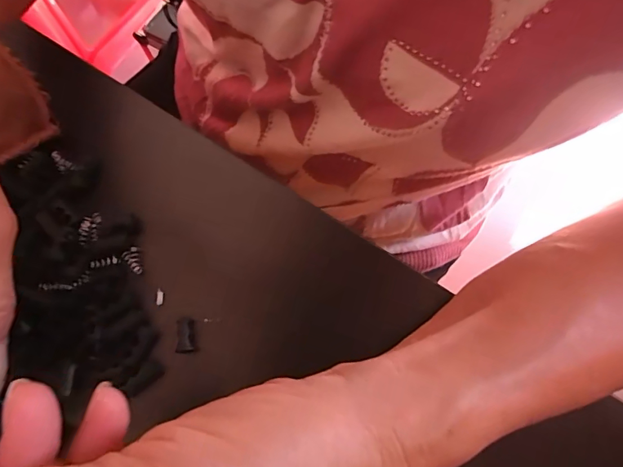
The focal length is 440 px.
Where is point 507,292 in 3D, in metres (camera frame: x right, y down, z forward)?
(0.079, 0.024, 0.177)

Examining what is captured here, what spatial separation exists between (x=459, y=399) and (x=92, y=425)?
0.371ft

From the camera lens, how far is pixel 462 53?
175 mm

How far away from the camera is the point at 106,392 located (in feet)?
0.456

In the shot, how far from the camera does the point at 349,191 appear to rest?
31.4 cm

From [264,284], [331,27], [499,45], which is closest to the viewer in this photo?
[499,45]

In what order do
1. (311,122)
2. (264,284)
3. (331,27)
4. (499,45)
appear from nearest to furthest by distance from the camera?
1. (499,45)
2. (331,27)
3. (311,122)
4. (264,284)

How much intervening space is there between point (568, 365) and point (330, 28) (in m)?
0.167

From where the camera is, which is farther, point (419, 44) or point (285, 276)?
point (285, 276)

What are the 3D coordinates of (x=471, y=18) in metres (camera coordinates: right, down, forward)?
(0.061, -0.082, 0.166)

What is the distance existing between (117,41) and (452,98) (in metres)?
1.080

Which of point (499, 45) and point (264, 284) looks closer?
point (499, 45)

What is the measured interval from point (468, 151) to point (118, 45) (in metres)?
1.072

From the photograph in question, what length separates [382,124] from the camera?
0.219 m

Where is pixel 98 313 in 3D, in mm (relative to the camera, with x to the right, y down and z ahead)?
(-103, 39, 212)

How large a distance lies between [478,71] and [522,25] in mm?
22

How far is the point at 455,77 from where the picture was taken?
0.596 feet

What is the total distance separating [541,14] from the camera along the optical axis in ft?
0.511

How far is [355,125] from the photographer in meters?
0.236

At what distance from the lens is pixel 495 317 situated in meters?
0.165

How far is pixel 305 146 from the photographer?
0.887 ft

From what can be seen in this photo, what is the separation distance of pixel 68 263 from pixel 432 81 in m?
0.191
